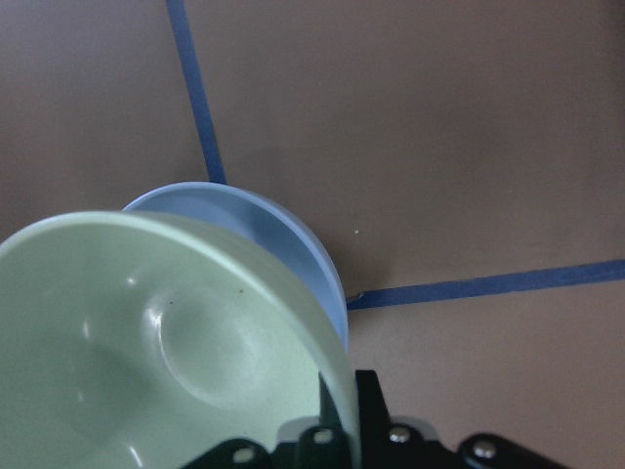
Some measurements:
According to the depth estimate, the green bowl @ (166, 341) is 0.190 m from the camera.
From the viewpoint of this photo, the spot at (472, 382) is 0.250 m away.
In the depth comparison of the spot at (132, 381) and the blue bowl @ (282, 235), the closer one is the spot at (132, 381).
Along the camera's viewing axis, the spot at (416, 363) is 0.256 m out.
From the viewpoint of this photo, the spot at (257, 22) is 0.240 m away.
